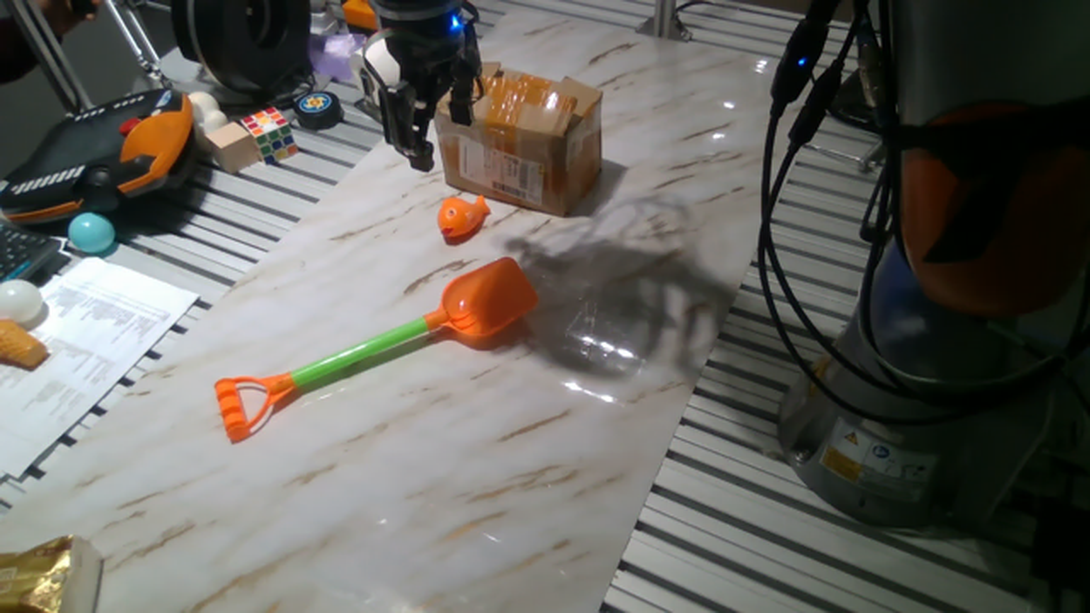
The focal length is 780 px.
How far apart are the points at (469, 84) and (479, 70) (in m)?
0.02
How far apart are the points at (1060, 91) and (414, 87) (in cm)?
52.0
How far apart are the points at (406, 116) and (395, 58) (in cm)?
5.4
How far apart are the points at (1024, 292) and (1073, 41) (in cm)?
14.8
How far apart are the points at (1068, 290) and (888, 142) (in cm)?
14.3
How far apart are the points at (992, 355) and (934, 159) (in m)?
0.15
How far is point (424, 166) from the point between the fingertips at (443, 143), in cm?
4.9
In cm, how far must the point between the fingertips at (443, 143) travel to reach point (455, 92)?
5.6
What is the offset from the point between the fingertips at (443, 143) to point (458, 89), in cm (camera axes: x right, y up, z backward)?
1.7, 5.7, 0.5
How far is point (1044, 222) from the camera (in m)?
0.47
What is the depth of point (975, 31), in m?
0.45
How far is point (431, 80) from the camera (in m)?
0.76
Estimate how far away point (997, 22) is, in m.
0.44
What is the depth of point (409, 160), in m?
0.80
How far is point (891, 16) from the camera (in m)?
0.48
